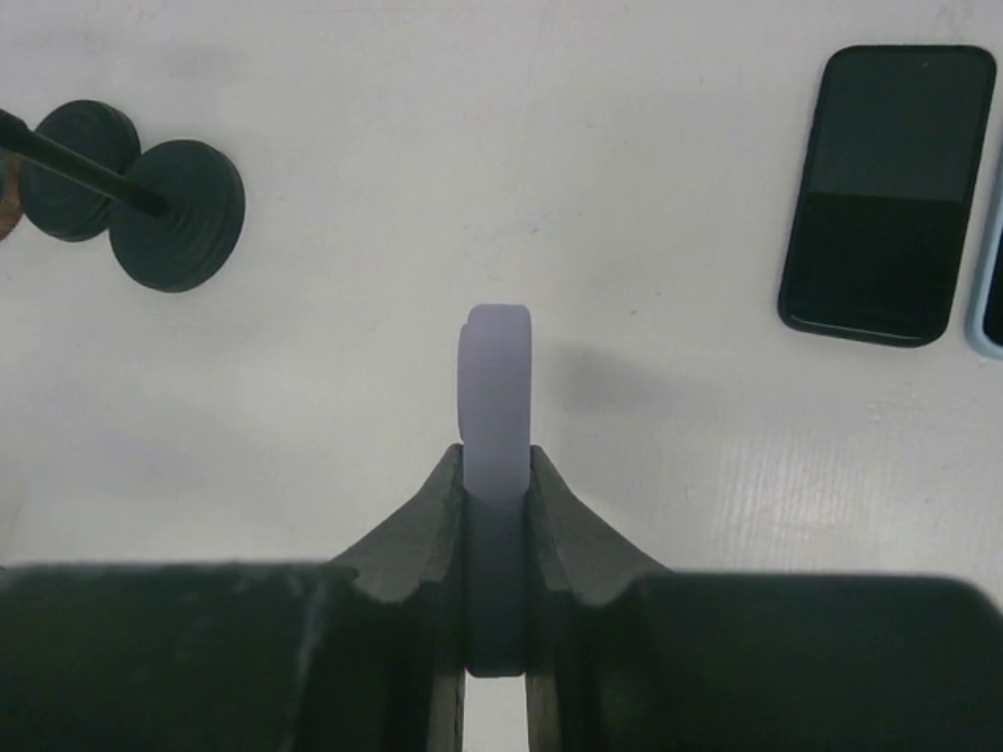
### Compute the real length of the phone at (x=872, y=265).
Looks like 15cm.

